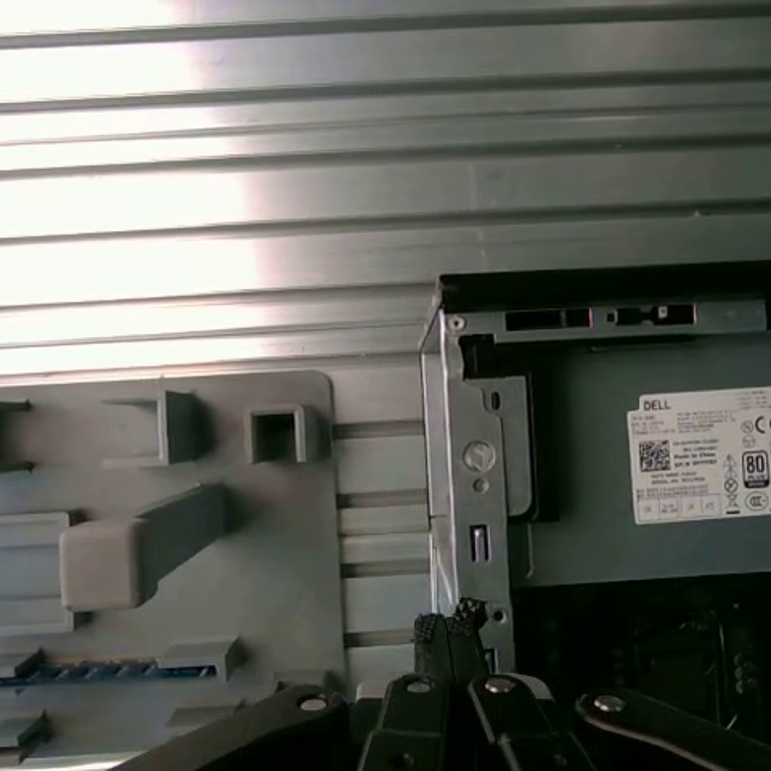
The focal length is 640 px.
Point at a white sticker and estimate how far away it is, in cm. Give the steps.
Location: (741, 450)
Edge pixels: (739, 388), (748, 515)
Size in the image = sqrt((748 - 739)^2 + (515 - 388)^2) = 127 px
Physical size ≈ 4.2 cm
Distance from the camera = focal length * physical size / size in the image = 640 * 4.2 / 127 = 21.2 cm
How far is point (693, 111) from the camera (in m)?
0.38
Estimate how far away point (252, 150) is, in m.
0.37
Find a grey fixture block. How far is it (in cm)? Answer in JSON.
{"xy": [113, 561], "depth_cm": 21.9}
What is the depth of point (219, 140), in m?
0.37
